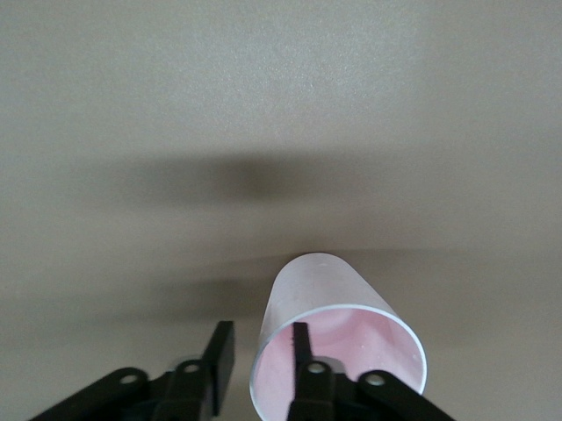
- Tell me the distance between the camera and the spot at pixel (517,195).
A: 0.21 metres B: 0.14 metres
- A
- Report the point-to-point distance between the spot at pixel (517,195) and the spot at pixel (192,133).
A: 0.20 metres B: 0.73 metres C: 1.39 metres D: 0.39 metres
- A
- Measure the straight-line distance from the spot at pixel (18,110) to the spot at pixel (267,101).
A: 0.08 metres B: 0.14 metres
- B
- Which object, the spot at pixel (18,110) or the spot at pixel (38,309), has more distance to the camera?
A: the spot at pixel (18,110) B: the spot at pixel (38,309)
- B
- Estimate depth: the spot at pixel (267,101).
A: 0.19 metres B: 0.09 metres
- A
